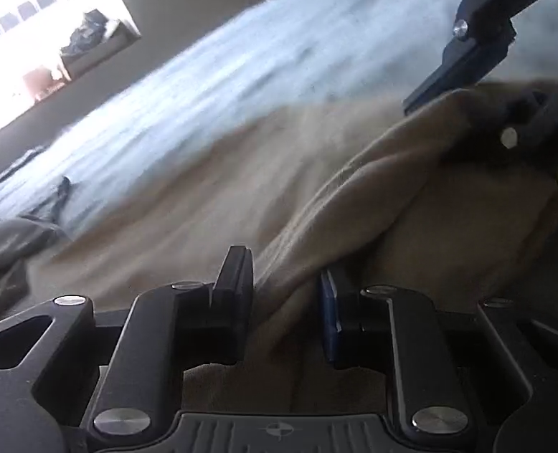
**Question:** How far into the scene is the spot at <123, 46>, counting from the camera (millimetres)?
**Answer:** 2122 millimetres

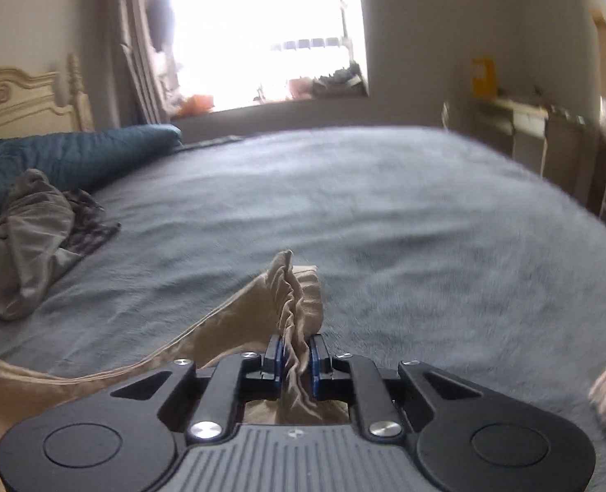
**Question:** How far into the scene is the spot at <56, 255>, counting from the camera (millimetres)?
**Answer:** 422 millimetres

